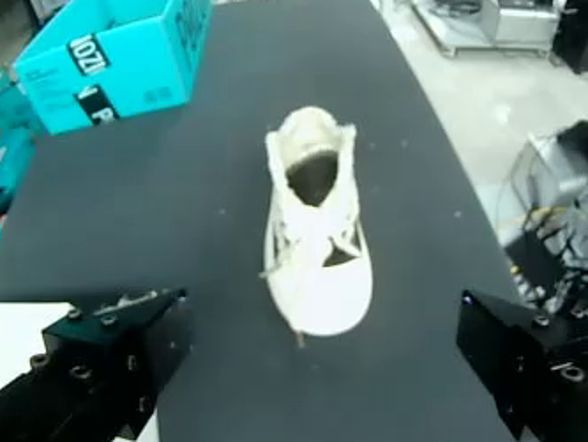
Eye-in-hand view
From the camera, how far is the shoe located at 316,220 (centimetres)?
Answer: 31.8 cm
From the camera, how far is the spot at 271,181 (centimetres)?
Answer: 45.3 cm
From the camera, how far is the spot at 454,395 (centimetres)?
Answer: 29.4 cm
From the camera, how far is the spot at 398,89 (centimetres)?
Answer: 53.9 cm
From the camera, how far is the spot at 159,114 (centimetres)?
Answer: 55.1 cm
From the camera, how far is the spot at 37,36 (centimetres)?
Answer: 52.2 cm
